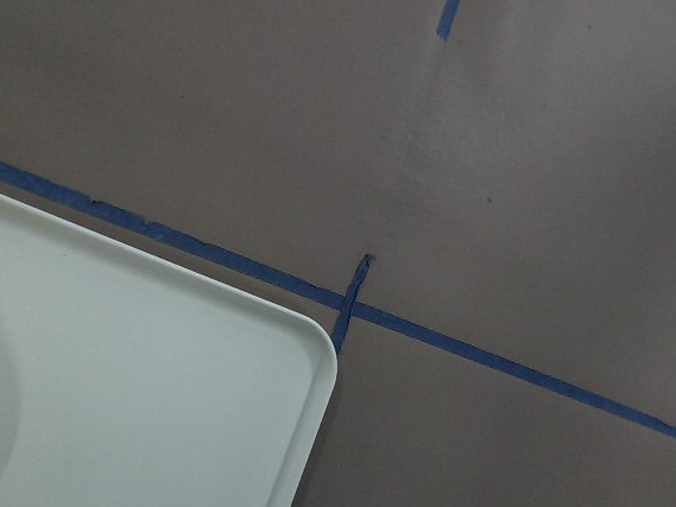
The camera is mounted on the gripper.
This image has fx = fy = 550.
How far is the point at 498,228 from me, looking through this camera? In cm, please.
about 40.6 cm
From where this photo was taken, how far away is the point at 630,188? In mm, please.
about 453 mm
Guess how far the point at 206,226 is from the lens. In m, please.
about 0.334 m
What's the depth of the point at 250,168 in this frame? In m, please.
about 0.345 m
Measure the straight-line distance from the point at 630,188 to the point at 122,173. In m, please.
about 0.388 m
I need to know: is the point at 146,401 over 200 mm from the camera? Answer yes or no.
yes
